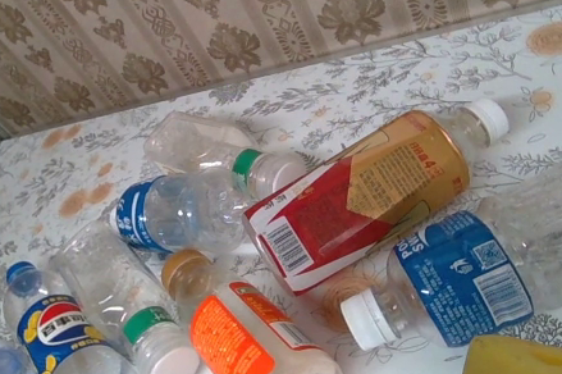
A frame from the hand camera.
Question: Taking image rows numbered from the bottom, is the row of the red-labelled bottle seen at (x=365, y=192) minus the row of the blue-capped bottle seen at (x=59, y=334) positive or negative?
Answer: Positive.

Question: Would the right arm have the shorter reach to the blue-capped bottle seen at (x=59, y=334), if arms stood at the photo's left and right edges?
Answer: No.

Question: A curtain drawn across the picture starting from the right side would cover which first, the orange-labelled bottle seen at (x=250, y=357) or the red-labelled bottle seen at (x=365, y=192)?
Answer: The red-labelled bottle.

Question: Would the blue-labelled bottle seen at (x=447, y=282) get closer to the centre if the camera's view shifted left?
Answer: No.

Question: Would a line sliding down from the top of the photo reach the red-labelled bottle seen at (x=365, y=192) before the blue-labelled bottle seen at (x=447, y=282)?
Answer: Yes.

Question: With only rightward moves allowed in the camera's view, which of the scattered bottles seen at (x=219, y=290) or the red-labelled bottle seen at (x=365, y=192) should be moved to close the gap between them?
Answer: The scattered bottles.

